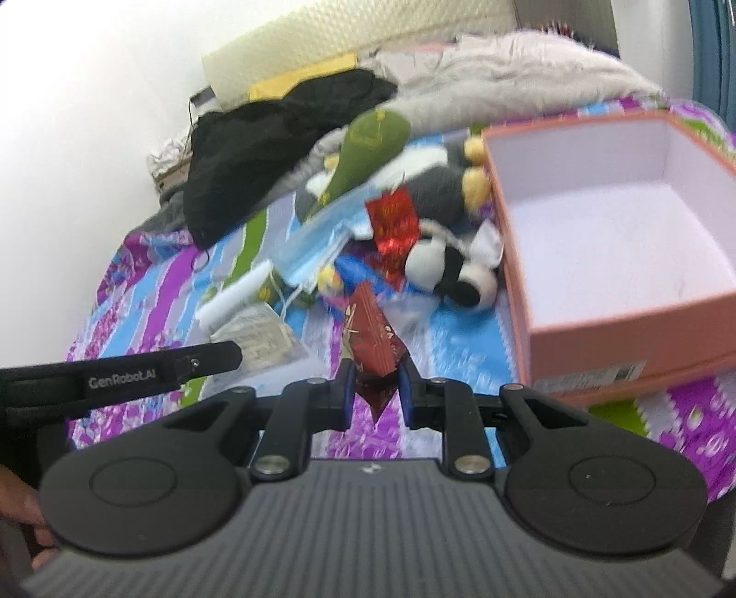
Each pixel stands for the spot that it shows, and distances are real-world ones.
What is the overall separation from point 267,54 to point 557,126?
1802 mm

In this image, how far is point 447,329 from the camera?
1.157 feet

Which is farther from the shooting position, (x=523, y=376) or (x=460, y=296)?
(x=460, y=296)

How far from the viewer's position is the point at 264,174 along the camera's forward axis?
668 mm

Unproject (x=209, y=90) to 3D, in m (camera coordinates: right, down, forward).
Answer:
(-1.027, -1.204, 1.695)

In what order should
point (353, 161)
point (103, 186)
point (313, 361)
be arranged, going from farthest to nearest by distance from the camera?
point (103, 186)
point (353, 161)
point (313, 361)

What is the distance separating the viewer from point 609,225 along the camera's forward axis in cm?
37.0

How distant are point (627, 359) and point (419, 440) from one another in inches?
7.23

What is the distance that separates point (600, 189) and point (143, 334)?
0.854 metres

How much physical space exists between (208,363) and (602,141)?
0.527 metres

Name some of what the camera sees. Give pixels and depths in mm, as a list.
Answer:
- open pink box [593,340]: 179 mm
- red envelope [393,225]: 400 mm
- small panda plush [453,271]: 349 mm
- bedsheet [441,322]: 362 mm
- dark red snack packet [372,354]: 133 mm

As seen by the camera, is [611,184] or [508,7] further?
[508,7]

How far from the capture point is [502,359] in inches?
12.05

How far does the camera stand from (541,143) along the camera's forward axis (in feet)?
1.326

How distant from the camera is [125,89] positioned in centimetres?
135.6

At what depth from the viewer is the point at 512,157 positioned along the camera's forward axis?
0.426 metres

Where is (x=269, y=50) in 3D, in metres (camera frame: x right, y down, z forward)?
(-0.591, -1.317, 1.530)

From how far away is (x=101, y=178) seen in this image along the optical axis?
4.170 ft
